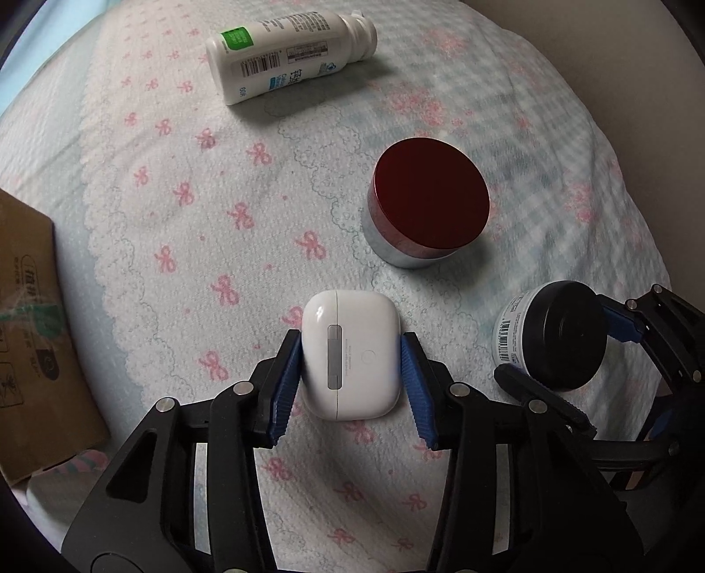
spatial distance the spot at pixel (528,372) to the soft bed cover at (185,229) = 7.2 in.
the spot at pixel (528,372)-the soft bed cover at (185,229) closer to camera = The spot at pixel (528,372).
the spot at pixel (409,155) distance from lens = 4.2 in.
farther from viewpoint the spot at pixel (522,132) vs the spot at pixel (556,403) = The spot at pixel (522,132).
the spot at pixel (298,189) depth value = 5.4 in.
the spot at pixel (263,87) depth (from camera) = 4.9 in.
